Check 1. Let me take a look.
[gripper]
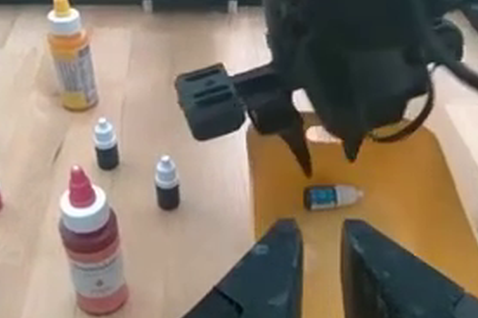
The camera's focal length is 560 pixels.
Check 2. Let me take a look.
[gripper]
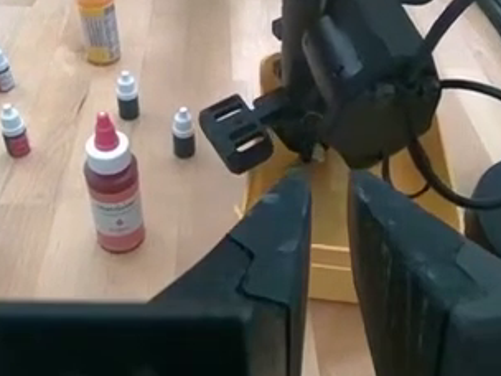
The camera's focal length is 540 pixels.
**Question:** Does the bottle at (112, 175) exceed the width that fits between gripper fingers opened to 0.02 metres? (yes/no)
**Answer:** yes

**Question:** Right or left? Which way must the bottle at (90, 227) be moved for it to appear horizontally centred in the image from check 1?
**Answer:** right

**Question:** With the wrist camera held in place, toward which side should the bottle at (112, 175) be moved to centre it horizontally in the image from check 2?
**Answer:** right

